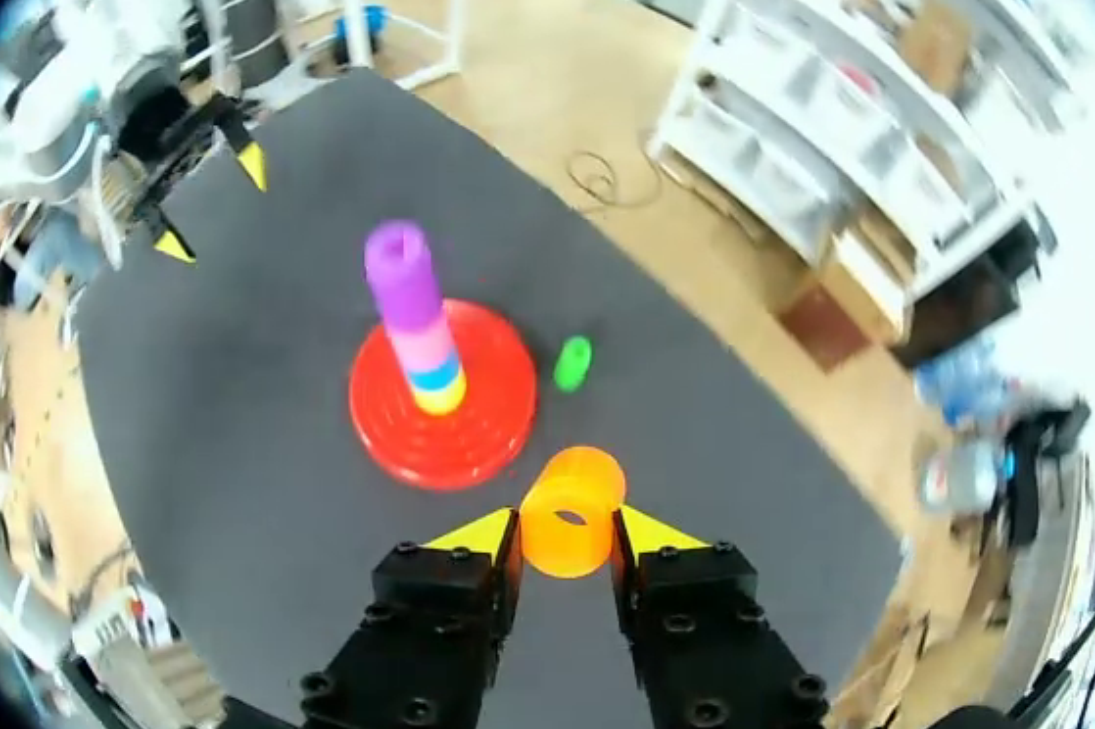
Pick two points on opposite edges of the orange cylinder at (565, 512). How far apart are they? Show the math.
Real size ≈ 2.6 cm
Endpoints: (522, 512), (616, 512)
Size in pixels = 616 − 522 = 94 px
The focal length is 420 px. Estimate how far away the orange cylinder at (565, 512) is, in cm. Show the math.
Depth = focal length × real size ÷ size in pixels = 420 × 2.6 ÷ 94 = 11.6 cm
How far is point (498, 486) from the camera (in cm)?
34.7
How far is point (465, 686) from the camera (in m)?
0.051
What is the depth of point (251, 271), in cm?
36.1
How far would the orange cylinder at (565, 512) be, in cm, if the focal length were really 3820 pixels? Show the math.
Depth = focal length × real size ÷ size in pixels = 3820 × 2.6 ÷ 94 = 105.7 cm
